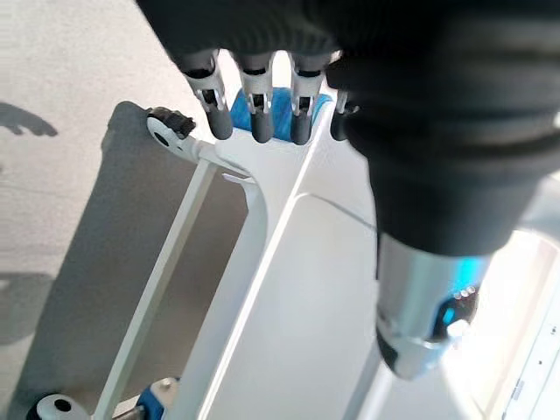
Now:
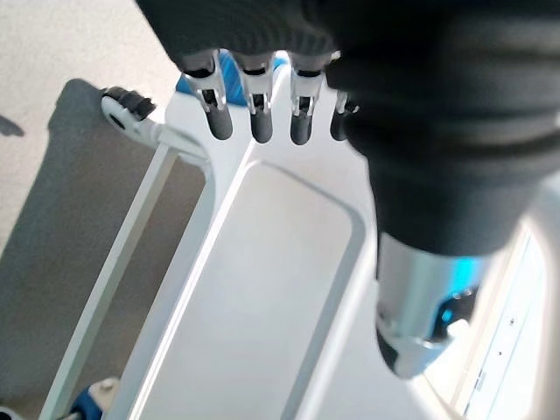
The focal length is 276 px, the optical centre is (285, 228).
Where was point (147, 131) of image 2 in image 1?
[189, 148]
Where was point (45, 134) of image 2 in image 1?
[98, 152]
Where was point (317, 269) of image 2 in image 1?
[362, 292]
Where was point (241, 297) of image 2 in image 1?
[293, 314]
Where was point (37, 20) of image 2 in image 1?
[90, 50]
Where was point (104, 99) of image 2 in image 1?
[149, 119]
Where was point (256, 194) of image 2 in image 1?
[304, 222]
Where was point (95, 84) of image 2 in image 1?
[142, 105]
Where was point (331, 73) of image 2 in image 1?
on the gripper
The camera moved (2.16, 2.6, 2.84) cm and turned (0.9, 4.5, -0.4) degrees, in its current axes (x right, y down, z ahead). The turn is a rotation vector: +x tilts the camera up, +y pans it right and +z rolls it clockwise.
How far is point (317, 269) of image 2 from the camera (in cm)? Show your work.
In image 1: (362, 292)
Lens distortion: small
Without the rotation = (362, 292) rotated by (-0.9, -4.5, 0.4) degrees = (339, 296)
Shift in y = 296 − 269 = 27 px
Pixels from centre = 296 − 228 = 68 px
Depth = (focal length × move down − pixels from centre × move ahead) / shift = (276 × 2.6 − 68 × 2.84) / 27 = (717.6 − 193.12) / 27 = 524.48 / 27 = 19.4 cm
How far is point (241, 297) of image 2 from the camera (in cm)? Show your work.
In image 1: (293, 314)
Lens distortion: small
Without the rotation = (293, 314) rotated by (-0.9, -4.5, 0.4) degrees = (271, 319)
Shift in x = 271 − 241 = 30 px
Pixels from centre = 271 − 285 = -14 px
Depth = (focal length × move right − pixels from centre × move ahead) / shift = (276 × 2.16 − (-14) × 2.84) / 30 = (596.16 − (-39.76)) / 30 = 635.92 / 30 = 21.2 cm
